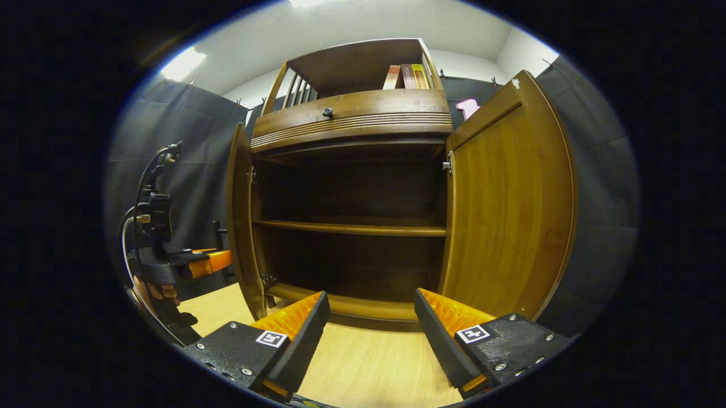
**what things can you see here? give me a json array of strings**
["wooden cabinet", "books", "black and orange gripper fingers", "robot arm with cables", "black curtains", "ceiling lights", "pink object", "light wood surface"]

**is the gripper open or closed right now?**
the gripper is open, with its two fingers apart.

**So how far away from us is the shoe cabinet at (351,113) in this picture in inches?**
Depth: 15.0 in.

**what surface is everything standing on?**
a light wood surface

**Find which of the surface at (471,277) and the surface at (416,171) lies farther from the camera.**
Looks like the surface at (416,171).

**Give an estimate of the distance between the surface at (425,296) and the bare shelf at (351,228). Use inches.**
Best guess: 12.3 in.

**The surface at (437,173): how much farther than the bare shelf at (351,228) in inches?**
I'd say 5.5 in.

